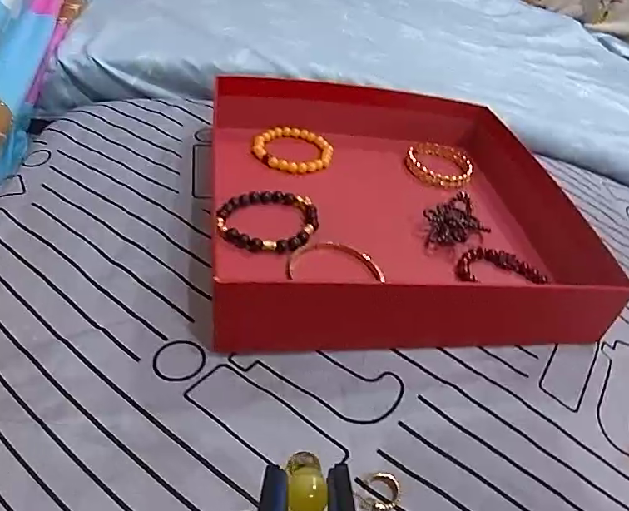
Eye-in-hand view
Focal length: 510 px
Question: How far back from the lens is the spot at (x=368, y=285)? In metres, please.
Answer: 0.225 metres

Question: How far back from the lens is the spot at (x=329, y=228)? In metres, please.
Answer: 0.333 metres

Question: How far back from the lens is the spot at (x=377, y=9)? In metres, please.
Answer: 0.717 metres

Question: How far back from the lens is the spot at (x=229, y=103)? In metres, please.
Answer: 0.403 metres

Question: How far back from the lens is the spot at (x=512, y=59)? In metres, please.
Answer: 0.654 metres

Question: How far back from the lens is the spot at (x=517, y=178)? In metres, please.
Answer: 0.391 metres

